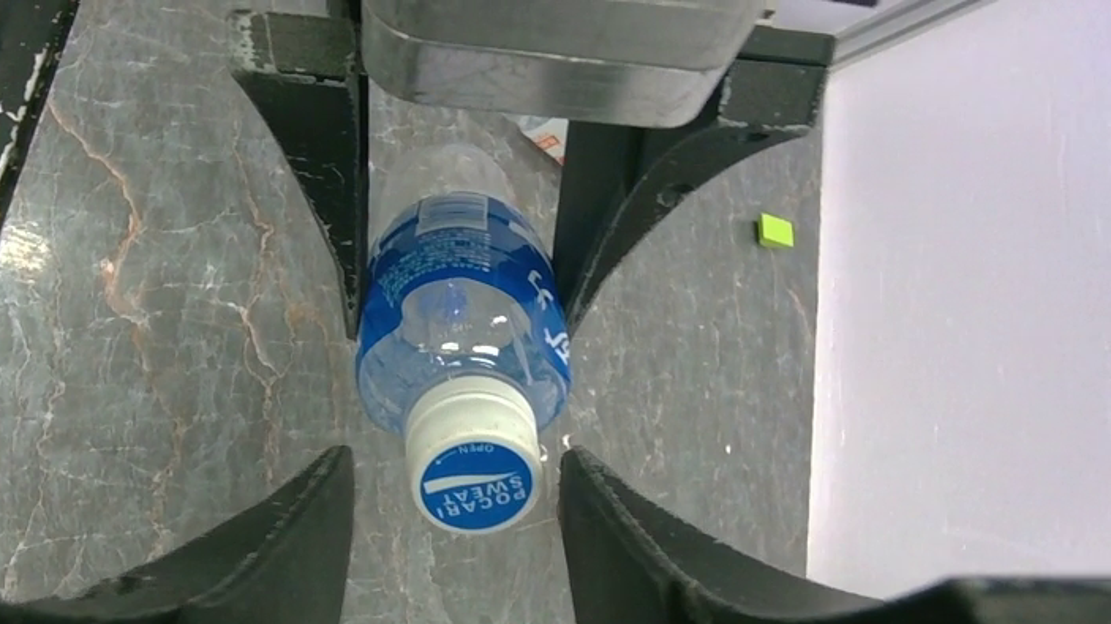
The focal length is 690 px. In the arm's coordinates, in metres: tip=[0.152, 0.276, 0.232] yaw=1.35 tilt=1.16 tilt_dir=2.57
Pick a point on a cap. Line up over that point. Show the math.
Cap: at (473, 446)
Spot straight below the gripper: (455, 458)
Gap right in the image ≈ -0.002 m
Gap up in the image ≈ 0.003 m
Image right, in the arm's axes = (cos(yaw), sin(yaw)) = (cos(1.35), sin(1.35)) = (0.219, 0.976)
Image up, in the arm's axes = (-sin(yaw), cos(yaw)) = (-0.976, 0.219)
Move = gap right × image right + gap up × image up = -0.002 × (0.219, 0.976) + 0.003 × (-0.976, 0.219) = (-0.003, -0.001) m
Target = tip + move = (0.152, 0.276) + (-0.003, -0.001) = (0.149, 0.275) m
Distance to move = √((-0.003)² + (-0.001)²) = 0.003 m
Lined up before moving (within 0.02 m)? 0.003 < 0.02, so yes
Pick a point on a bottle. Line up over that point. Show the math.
Bottle: at (463, 332)
Spot straight below the gripper: (455, 458)
Gap right in the image ≈ 0.012 m
Gap up in the image ≈ 0.032 m
Image right, in the arm's axes = (cos(yaw), sin(yaw)) = (cos(1.35), sin(1.35)) = (0.219, 0.976)
Image up, in the arm's axes = (-sin(yaw), cos(yaw)) = (-0.976, 0.219)
Move = gap right × image right + gap up × image up = 0.012 × (0.219, 0.976) + 0.032 × (-0.976, 0.219) = (-0.029, 0.019) m
Target = tip + move = (0.152, 0.276) + (-0.029, 0.019) = (0.123, 0.295) m
Distance to move = √((-0.029)² + 0.019²) = 0.035 m
Lined up before moving (within 0.02 m)? 0.035 ≥ 0.02, so no
